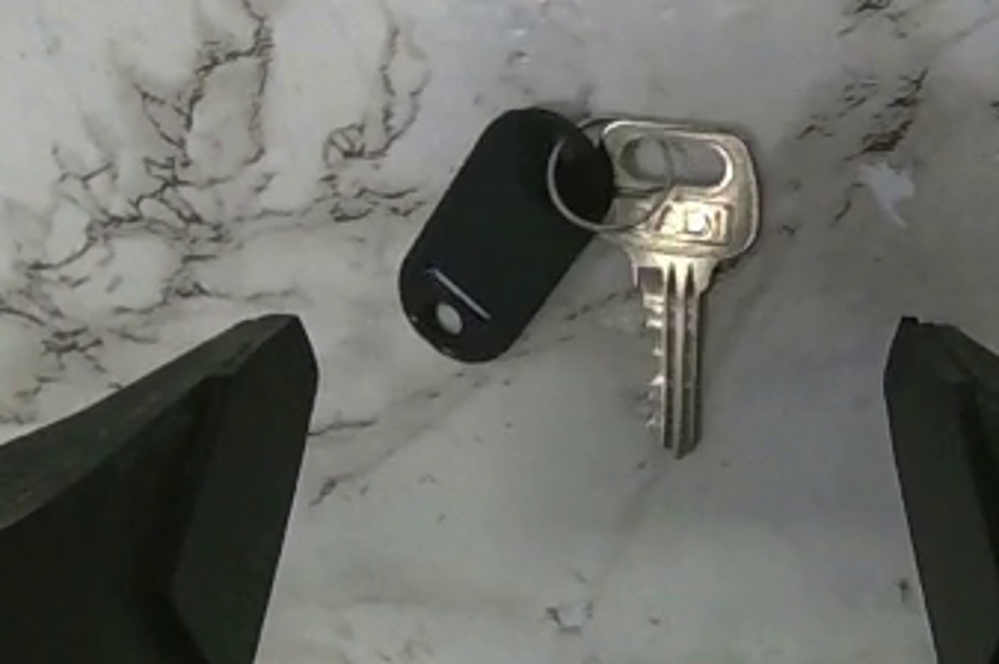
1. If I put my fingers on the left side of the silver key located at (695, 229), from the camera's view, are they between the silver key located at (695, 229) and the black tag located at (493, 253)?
Yes.
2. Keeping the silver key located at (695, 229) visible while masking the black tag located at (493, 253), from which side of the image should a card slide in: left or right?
Left.
